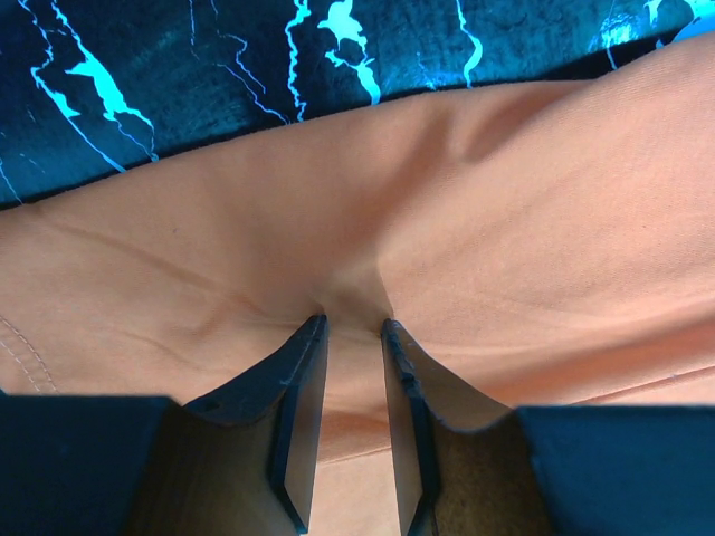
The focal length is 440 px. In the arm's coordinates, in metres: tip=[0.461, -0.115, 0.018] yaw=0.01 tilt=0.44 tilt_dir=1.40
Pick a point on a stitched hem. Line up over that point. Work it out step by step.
Stitched hem: at (16, 346)
Spot straight below the gripper: (353, 324)
Offset right in the picture ≈ -0.113 m
Offset up in the picture ≈ -0.005 m
Picture right, in the arm's axes = (cos(yaw), sin(yaw)) = (cos(0.01), sin(0.01)) = (1.000, 0.010)
Picture up, in the arm's axes = (-sin(yaw), cos(yaw)) = (-0.010, 1.000)
Move = offset right × picture right + offset up × picture up = -0.113 × (1.000, 0.010) + (-0.005) × (-0.010, 1.000) = (-0.113, -0.006) m
Goal = tip + move = (0.461, -0.115) + (-0.113, -0.006) = (0.348, -0.121) m
Distance to move = √((-0.113)² + (-0.006)²) = 0.113 m
Lined up to begin with (within 0.02 m)? 0.113 ≥ 0.02, so no
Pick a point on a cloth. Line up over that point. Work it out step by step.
Cloth: at (527, 222)
Spot straight below the gripper: (353, 324)
Offset right in the picture ≈ 0.055 m
Offset up in the picture ≈ 0.037 m
Picture right, in the arm's axes = (cos(yaw), sin(yaw)) = (cos(0.01), sin(0.01)) = (1.000, 0.010)
Picture up, in the arm's axes = (-sin(yaw), cos(yaw)) = (-0.010, 1.000)
Move = offset right × picture right + offset up × picture up = 0.055 × (1.000, 0.010) + 0.037 × (-0.010, 1.000) = (0.055, 0.038) m
Goal = tip + move = (0.461, -0.115) + (0.055, 0.038) = (0.516, -0.077) m
Distance to move = √(0.055² + 0.038²) = 0.067 m
Lined up to begin with (within 0.02 m)? 0.067 ≥ 0.02, so no
